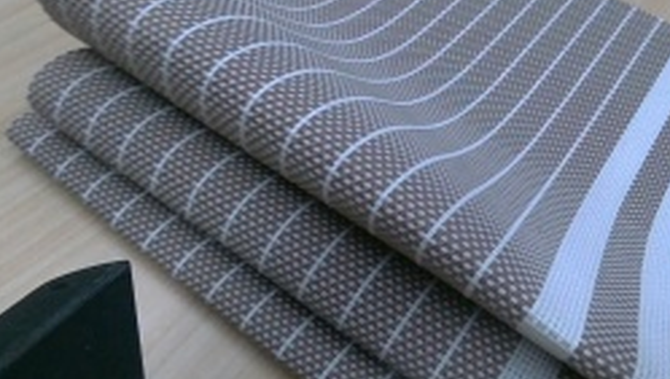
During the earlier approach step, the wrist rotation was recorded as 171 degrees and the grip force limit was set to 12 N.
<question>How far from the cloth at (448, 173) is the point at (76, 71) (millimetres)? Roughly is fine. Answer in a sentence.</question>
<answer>The distance of the point at (76, 71) from the cloth at (448, 173) is about 112 mm.</answer>
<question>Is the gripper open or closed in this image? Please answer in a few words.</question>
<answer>Cannot be determined from this view.</answer>
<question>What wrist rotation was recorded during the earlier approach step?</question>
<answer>The recorded wrist rotation was 171 degrees.</answer>
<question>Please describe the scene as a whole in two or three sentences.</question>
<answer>A textured grey-brown woven material with white stripes lies in several folded layers on a pale, wood-look surface. Thin white lines curve across the upper layer, and broader white bands appear towards the right. A dark, angular shape, probably part of the gripper, enters the view at the lower left.</answer>
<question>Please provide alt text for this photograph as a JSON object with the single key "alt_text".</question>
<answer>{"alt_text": "Folded grey-brown woven fabric with white stripes on a light wood-look surface, with a dark object at the lower left."}</answer>
